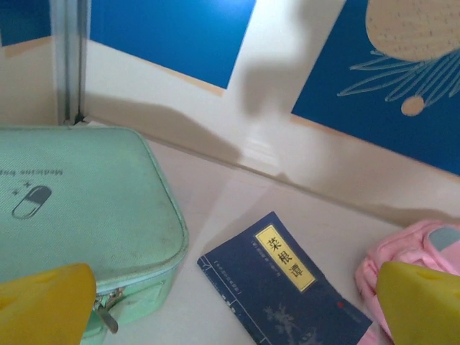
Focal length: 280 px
To move the zip slider to the centre of the picture, should it be slid left or right?
[1] right
[2] left
[1] right
To look directly at the zip slider, should a person facing the camera head-on turn right or left?
[1] left
[2] right
[2] right
If both were identical tools, which would look smaller to this wrist camera, the book or the zip slider?
[1] the zip slider
[2] the book
[2] the book
